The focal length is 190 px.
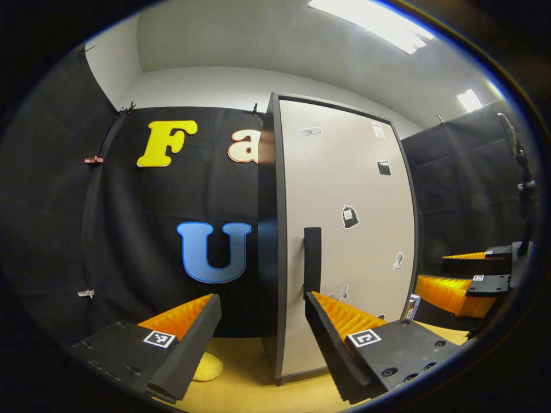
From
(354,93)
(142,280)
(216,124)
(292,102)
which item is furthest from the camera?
(354,93)

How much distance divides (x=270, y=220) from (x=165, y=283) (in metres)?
0.637

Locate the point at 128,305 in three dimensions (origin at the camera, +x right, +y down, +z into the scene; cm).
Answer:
(-69.5, 55.0, 54.6)

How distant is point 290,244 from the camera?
0.316 meters

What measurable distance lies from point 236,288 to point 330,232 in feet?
1.998

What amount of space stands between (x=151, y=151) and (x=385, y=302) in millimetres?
1127

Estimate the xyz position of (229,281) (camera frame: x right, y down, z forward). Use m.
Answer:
(-0.196, 0.377, 0.731)

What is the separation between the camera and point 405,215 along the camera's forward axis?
14.34 inches

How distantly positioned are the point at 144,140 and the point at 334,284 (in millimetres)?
1059

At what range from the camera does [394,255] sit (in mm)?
340

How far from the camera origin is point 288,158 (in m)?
0.349

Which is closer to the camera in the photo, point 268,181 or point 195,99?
point 268,181

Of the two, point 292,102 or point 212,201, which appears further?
point 212,201

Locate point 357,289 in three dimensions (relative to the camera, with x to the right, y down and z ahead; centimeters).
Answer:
(17.0, 18.9, 31.0)

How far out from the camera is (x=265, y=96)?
43.19 inches

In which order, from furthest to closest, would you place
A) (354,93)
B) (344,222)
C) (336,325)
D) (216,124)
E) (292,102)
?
(354,93) > (216,124) > (292,102) > (344,222) > (336,325)

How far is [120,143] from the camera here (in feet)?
2.186

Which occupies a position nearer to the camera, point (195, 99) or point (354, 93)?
point (195, 99)

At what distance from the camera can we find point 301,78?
131.1cm

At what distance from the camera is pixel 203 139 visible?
2.763ft

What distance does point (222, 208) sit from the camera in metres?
0.797

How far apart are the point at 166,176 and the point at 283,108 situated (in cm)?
64.3

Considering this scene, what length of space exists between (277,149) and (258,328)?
886mm
